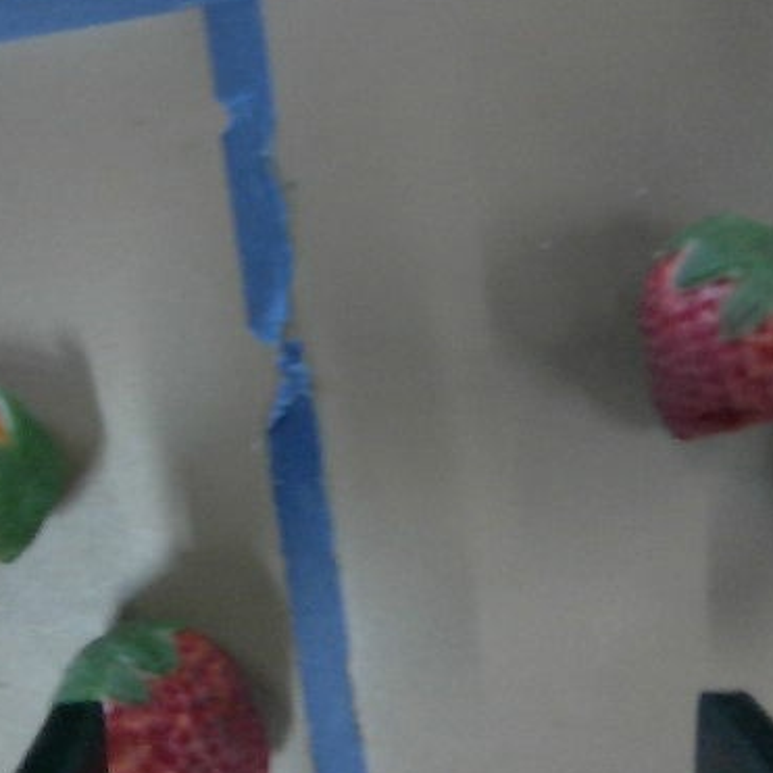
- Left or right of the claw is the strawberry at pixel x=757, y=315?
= right
